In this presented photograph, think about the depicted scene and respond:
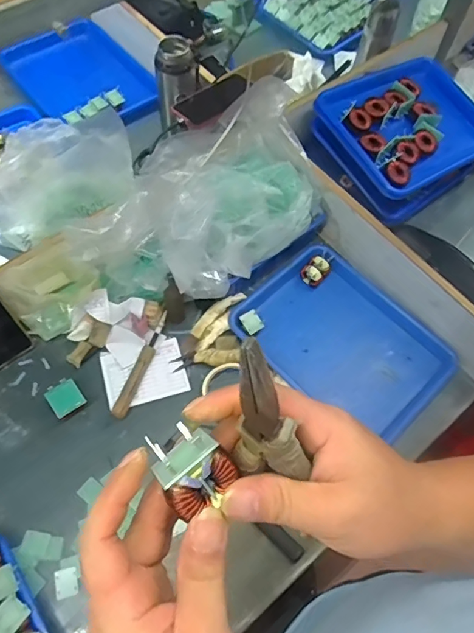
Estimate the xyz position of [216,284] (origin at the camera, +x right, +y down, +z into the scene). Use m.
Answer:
(-0.032, -0.050, 0.736)

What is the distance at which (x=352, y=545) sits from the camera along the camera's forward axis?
0.257 meters

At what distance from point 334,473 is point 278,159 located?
69.5 centimetres

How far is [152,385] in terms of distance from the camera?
30.78 inches

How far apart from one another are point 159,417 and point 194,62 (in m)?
0.666

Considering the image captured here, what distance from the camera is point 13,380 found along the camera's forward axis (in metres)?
0.781

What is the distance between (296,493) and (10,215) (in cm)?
69.3

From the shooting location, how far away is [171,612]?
0.241 metres

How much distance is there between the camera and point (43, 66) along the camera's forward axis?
107.7cm

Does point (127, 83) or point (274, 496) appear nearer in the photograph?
point (274, 496)

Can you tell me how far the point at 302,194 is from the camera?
2.606 ft

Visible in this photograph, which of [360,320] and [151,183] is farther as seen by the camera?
[360,320]

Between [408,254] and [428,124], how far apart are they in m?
0.306

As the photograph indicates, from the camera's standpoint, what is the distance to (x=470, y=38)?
1218 mm

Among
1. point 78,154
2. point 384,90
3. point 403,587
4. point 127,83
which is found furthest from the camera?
point 127,83

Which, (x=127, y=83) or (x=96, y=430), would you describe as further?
(x=127, y=83)

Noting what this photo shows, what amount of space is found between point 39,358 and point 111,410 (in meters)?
0.162

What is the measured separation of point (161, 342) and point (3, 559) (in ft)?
1.245

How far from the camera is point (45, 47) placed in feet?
3.646

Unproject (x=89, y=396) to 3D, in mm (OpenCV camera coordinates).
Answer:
(-241, 130, 769)

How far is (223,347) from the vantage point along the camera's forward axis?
806 mm

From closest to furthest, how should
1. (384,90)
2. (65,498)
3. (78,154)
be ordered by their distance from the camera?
(65,498), (78,154), (384,90)

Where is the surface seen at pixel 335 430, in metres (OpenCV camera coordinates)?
(0.055, 0.064, 0.265)
